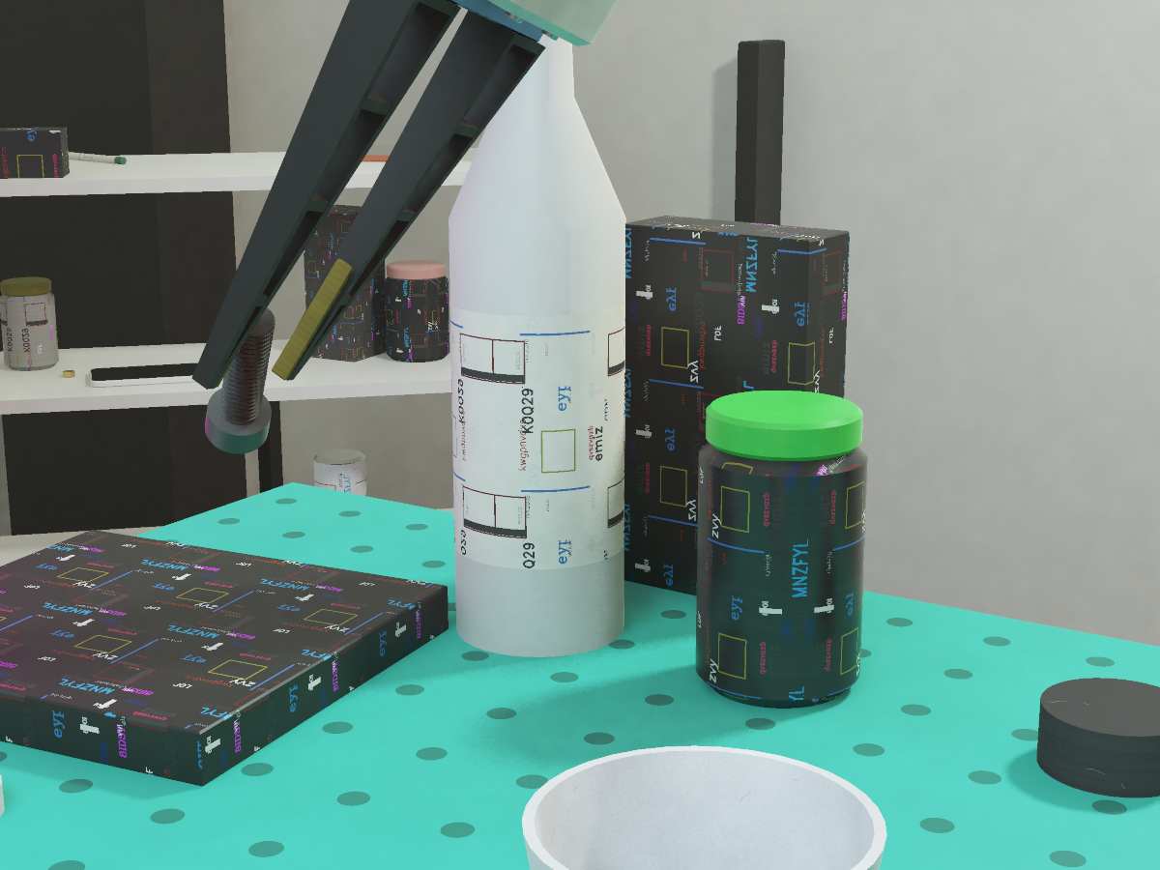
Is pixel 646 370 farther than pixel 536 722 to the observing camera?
Yes

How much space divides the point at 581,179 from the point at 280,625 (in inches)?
8.88

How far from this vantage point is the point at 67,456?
129.29 inches

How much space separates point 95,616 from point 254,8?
337.4 cm

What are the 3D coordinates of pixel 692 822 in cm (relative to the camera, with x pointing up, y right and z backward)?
(-10.5, 3.1, -49.7)

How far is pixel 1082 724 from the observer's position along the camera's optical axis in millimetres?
660

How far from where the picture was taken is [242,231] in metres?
4.115

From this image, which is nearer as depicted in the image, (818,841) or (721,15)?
(818,841)

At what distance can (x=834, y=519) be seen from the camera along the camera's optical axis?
71.5 centimetres

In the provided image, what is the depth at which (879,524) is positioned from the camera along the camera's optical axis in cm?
340.2

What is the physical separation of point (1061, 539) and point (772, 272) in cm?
253.6

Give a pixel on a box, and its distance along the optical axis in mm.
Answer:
(189,649), 741 mm

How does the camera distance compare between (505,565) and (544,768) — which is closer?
(544,768)

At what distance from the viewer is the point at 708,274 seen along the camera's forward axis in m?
0.829

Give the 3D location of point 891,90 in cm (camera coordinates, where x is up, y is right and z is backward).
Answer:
(60.7, 54.9, -321.2)

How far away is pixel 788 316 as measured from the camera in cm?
80.9

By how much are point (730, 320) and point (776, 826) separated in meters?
0.372

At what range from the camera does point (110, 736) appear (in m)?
0.679
